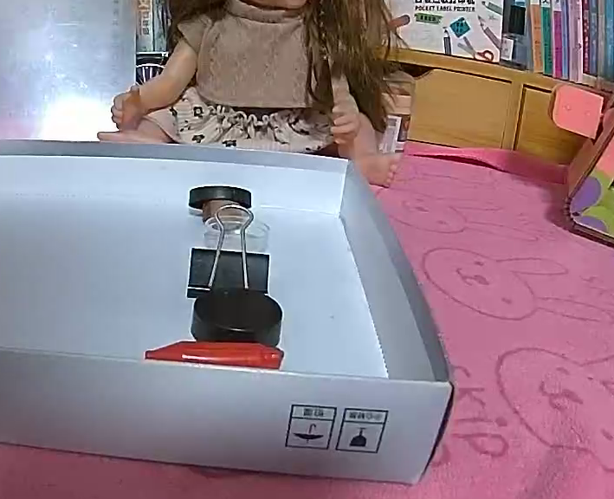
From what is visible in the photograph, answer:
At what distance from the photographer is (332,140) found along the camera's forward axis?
1.617 feet

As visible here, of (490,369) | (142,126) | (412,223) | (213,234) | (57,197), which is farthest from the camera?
(142,126)

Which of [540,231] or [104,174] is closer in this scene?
[104,174]

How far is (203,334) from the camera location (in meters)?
0.23

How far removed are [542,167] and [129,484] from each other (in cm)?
51.5

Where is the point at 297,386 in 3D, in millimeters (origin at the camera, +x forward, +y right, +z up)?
(164, -2, -35)

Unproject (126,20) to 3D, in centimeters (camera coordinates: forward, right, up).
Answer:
(49.4, -13.7, 19.2)

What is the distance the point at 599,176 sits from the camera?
426mm

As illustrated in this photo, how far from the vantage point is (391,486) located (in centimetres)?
18.1

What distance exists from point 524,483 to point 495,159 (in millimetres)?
439

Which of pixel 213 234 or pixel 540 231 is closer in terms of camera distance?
pixel 213 234

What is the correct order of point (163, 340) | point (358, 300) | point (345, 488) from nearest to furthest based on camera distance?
point (345, 488), point (163, 340), point (358, 300)

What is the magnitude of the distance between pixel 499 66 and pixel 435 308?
0.37 meters

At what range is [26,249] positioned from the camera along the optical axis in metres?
0.29

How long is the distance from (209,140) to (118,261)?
0.765 ft

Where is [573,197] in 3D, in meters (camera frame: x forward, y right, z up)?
(0.437, 0.193, 0.043)

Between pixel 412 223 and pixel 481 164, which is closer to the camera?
pixel 412 223

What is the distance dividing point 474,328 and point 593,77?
472mm

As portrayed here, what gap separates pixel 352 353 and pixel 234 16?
1.076 ft

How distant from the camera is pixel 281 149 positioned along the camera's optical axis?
476 millimetres

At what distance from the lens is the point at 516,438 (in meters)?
0.21

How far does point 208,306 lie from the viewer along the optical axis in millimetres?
244

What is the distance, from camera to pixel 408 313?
0.23 metres
